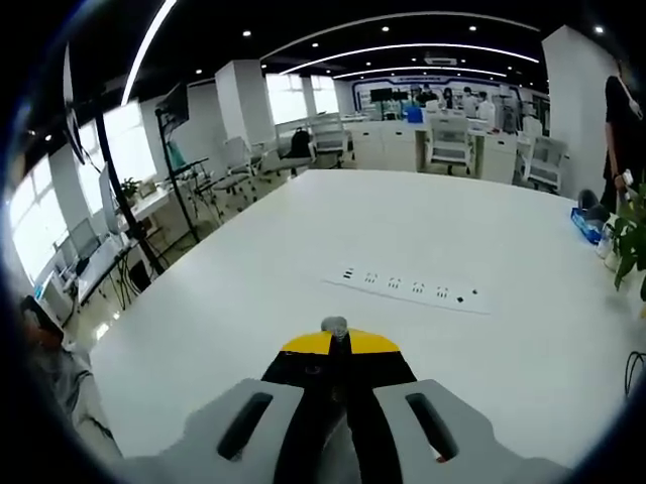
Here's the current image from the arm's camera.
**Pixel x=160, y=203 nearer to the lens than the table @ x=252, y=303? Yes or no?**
No

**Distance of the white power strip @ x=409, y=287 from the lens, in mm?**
337 mm

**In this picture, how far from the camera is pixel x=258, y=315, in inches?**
13.2 in

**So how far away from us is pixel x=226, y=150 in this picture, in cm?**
295.9 cm

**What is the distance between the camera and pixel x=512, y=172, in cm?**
171.1 cm

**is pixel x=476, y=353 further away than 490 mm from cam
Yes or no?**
No

